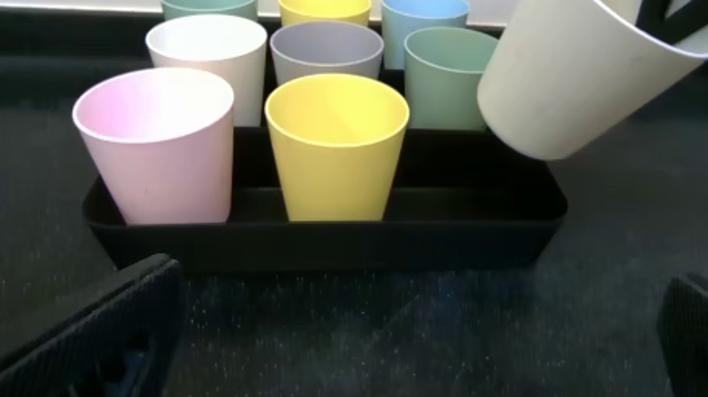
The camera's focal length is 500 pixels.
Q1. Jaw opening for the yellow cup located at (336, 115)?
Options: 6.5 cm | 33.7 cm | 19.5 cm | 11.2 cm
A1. 6.5 cm

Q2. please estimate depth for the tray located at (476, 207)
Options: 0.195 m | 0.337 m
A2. 0.337 m

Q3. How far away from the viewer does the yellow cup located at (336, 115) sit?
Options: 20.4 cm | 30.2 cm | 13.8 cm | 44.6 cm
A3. 30.2 cm

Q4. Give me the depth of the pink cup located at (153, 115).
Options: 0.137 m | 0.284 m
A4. 0.284 m

